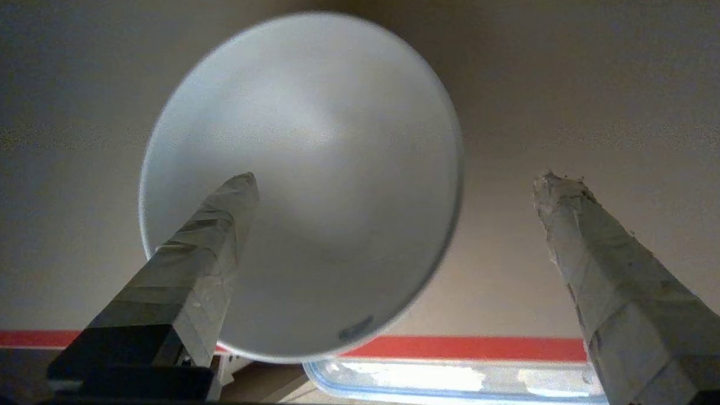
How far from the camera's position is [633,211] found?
5.67 inches

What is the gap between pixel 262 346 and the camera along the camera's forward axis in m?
0.116

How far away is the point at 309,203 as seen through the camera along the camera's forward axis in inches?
6.69

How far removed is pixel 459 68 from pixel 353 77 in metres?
0.053

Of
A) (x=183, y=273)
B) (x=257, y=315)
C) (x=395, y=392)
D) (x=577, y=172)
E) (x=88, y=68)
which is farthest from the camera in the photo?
(x=395, y=392)

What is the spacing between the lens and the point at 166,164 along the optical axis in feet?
0.477

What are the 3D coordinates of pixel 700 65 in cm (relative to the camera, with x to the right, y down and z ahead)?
(13.5, -5.4, 14.6)

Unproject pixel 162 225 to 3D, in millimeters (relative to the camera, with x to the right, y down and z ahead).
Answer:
(-72, 9, 140)

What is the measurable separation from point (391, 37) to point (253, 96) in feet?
0.222

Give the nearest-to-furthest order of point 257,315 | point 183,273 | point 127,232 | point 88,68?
point 183,273, point 257,315, point 127,232, point 88,68

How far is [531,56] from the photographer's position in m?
0.165

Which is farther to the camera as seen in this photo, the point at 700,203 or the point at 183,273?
the point at 700,203

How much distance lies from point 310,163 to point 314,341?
0.083 metres

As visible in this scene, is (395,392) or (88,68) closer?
(88,68)

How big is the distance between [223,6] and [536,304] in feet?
0.726

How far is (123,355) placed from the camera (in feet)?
0.212

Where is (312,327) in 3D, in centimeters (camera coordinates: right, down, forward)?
(-1.5, 4.0, 12.3)

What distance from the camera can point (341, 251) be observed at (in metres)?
0.161

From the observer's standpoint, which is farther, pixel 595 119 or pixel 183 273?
pixel 595 119

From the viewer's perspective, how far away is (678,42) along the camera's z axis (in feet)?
0.492

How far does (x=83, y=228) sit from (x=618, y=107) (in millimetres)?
282

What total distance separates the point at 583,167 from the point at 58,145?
29.2 cm

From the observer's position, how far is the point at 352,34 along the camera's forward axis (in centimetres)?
13.3
